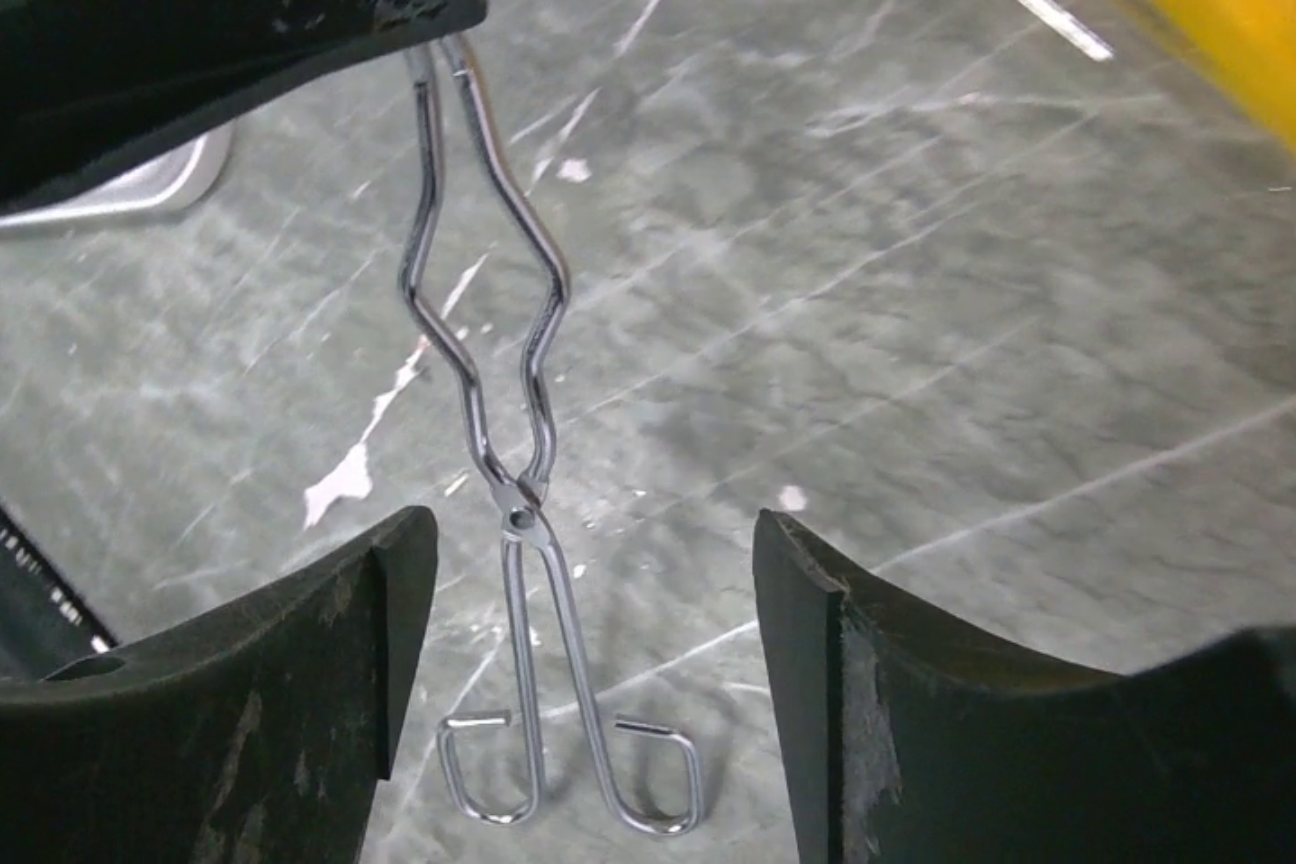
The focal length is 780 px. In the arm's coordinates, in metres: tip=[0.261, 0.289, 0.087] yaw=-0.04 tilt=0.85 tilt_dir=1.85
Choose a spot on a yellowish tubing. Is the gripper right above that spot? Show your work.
Yellowish tubing: pixel (1286, 49)
Where the gripper would land: (698, 475)
Error right in the picture ≈ 0.126 m
Error up in the picture ≈ 0.095 m
Picture right, in the arm's axes = (cos(yaw), sin(yaw)) = (cos(-0.04), sin(-0.04)) = (0.999, -0.040)
Picture up, in the arm's axes = (-sin(yaw), cos(yaw)) = (0.040, 0.999)
Move = error right × picture right + error up × picture up = 0.126 × (0.999, -0.040) + 0.095 × (0.040, 0.999) = (0.130, 0.090) m
Goal = tip + move = (0.261, 0.289) + (0.130, 0.090) = (0.391, 0.379) m
Distance to move = √(0.130² + 0.090²) = 0.158 m
Lined up (within 0.02 m)? 0.158 ≥ 0.02, so no
